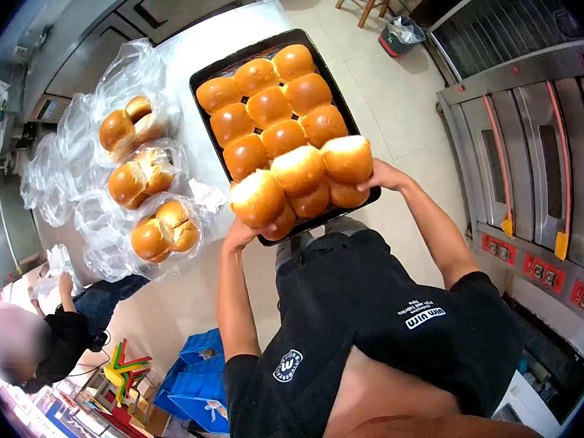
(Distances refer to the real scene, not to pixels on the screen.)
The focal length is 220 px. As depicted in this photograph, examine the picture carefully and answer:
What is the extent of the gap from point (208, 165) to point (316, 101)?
0.39 m

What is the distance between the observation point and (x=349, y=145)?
1.507 ft

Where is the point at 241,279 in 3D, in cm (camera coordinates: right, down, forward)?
(-12.4, 14.7, 52.3)

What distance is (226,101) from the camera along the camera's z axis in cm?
54.7

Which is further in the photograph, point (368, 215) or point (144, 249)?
point (368, 215)

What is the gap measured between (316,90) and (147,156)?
51.2cm

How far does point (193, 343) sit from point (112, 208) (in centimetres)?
139.5

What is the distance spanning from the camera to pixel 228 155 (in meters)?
0.58

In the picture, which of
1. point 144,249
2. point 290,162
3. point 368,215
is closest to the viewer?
point 290,162

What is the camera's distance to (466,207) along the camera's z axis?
1365 mm

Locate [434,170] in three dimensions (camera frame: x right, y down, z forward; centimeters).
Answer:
(100.6, -34.4, 132.5)

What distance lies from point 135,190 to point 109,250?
1.279 ft

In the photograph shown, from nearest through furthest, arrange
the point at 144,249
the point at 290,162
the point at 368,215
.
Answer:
the point at 290,162
the point at 144,249
the point at 368,215

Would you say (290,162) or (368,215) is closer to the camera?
(290,162)

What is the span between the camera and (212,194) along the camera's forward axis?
66.9cm

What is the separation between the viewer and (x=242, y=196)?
468 mm

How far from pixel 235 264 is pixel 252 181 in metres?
0.21

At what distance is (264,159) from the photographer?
573 millimetres

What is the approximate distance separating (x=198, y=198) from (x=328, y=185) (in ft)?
1.32

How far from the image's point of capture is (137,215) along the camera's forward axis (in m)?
0.56

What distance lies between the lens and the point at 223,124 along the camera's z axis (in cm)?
54.2

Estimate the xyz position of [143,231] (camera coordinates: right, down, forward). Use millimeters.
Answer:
(-413, 34, 521)
